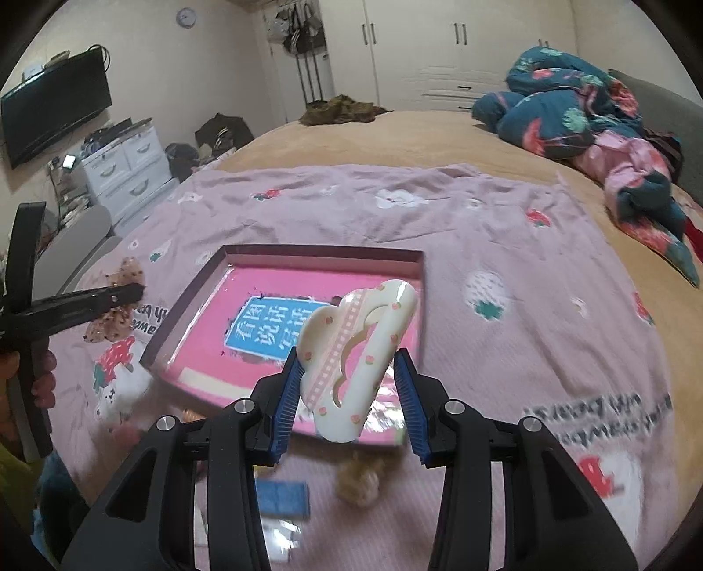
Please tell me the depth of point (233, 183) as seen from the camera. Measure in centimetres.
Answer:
65.3 cm.
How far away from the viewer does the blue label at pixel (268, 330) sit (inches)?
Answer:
12.0 in.
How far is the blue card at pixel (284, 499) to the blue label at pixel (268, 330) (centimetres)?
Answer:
19.1 cm.
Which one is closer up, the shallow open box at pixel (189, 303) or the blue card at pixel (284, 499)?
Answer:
The blue card.
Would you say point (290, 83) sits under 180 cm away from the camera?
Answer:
Nope.
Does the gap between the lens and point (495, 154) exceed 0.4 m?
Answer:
Yep.
